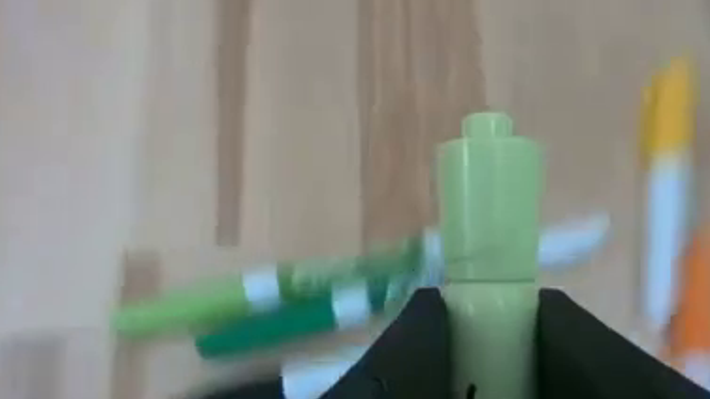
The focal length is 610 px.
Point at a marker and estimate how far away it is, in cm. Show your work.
Pixel: (669, 91)
Edge pixels: (664, 328), (668, 66)
Span in pixels = √((668 - 664)² + (328 - 66)²) = 262 px
Actual span ≈ 8.5 cm
Distance = focal length · actual span / span in pixels = 610 · 8.5 / 262 = 19.8 cm
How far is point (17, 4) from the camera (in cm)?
25.4
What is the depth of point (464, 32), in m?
0.226
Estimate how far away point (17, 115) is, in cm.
23.7
